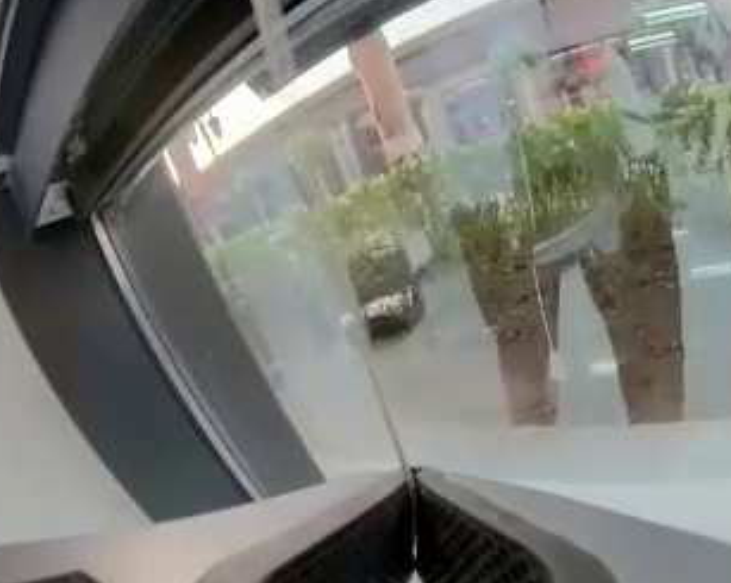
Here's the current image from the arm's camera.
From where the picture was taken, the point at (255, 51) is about 171 mm away.
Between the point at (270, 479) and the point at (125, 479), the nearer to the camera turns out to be the point at (125, 479).
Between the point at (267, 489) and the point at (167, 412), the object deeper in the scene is the point at (267, 489).
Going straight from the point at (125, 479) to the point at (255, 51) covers 450 mm.
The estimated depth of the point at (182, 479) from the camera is 404 mm.
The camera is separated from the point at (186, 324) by 421 mm.
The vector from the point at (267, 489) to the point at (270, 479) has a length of 15 mm.
